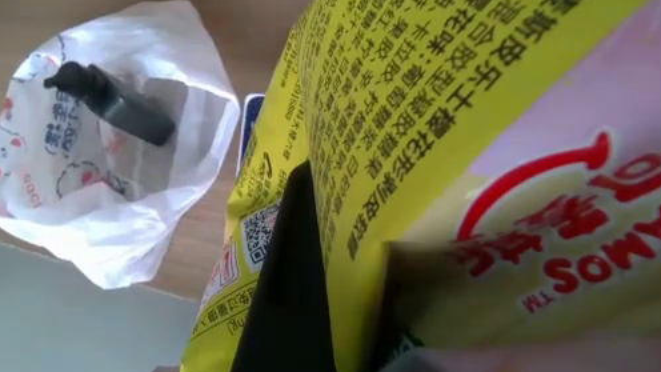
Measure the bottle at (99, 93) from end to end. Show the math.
Actual size ≈ 13.2 cm
Edge pixels: (59, 70), (172, 134)
Size in pixels = √((172 − 59)² + (134 − 70)²) = 130 px
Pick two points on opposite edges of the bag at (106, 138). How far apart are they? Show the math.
Actual size ≈ 31.3 cm
Edge pixels: (44, 246), (187, 1)
Size in pixels = √((187 − 44)² + (246 − 1)²) = 284 px
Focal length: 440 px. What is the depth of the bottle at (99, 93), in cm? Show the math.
Distance = focal length × actual size / size in pixels = 440 × 13.2 / 130 = 44.7 cm
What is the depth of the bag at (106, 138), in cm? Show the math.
Distance = focal length × actual size / size in pixels = 440 × 31.3 / 284 = 48.5 cm
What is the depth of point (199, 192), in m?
0.444
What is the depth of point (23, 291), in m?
1.448
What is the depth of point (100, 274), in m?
0.453
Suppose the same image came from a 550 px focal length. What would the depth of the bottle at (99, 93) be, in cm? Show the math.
Distance = focal length × actual size / size in pixels = 550 × 13.2 / 130 = 55.8 cm
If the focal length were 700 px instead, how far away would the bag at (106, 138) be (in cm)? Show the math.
Distance = focal length × actual size / size in pixels = 700 × 31.3 / 284 = 77.1 cm
